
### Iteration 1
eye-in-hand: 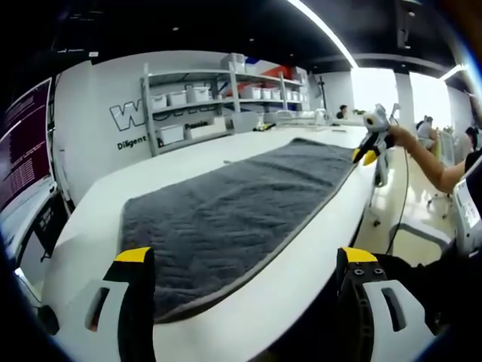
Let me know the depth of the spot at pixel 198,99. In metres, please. 2.161 meters
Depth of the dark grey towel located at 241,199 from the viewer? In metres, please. 0.285 meters

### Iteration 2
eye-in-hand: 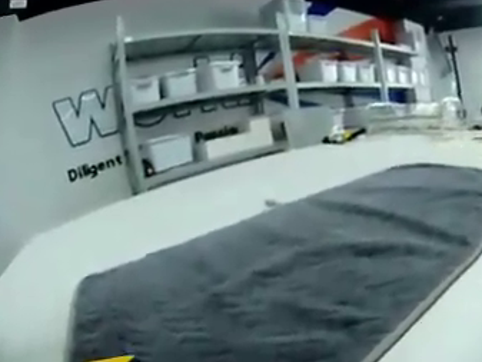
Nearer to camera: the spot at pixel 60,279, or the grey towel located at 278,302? the grey towel located at 278,302
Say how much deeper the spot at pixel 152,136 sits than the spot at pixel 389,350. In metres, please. 2.641 meters
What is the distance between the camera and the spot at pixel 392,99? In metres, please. 4.198 meters
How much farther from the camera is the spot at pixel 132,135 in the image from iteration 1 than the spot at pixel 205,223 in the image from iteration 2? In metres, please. 1.558 meters
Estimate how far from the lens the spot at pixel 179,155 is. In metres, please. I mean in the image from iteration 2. 2.571 meters
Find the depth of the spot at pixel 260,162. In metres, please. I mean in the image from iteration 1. 0.479 meters
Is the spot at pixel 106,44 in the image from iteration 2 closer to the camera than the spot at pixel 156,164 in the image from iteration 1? nope
